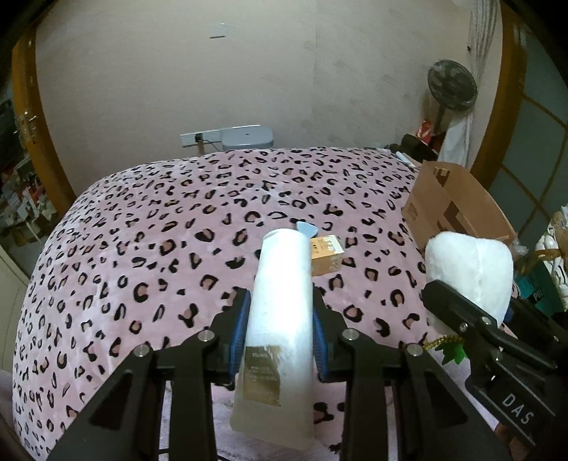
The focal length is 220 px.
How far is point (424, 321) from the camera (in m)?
0.299
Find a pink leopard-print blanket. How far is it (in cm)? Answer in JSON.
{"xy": [156, 245], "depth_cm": 39.0}
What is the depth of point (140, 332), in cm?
27.7
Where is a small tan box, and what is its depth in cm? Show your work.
Location: (328, 251)
Endpoints: (326, 235), (328, 272)
Size in pixels = sqrt((328 - 326)^2 + (272 - 235)^2) = 37 px
Actual size: about 6.2 cm
Depth = focal length * actual size / size in pixels = 220 * 6.2 / 37 = 36.9 cm
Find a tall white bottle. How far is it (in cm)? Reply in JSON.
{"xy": [273, 409], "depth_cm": 6.0}
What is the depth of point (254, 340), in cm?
8.4
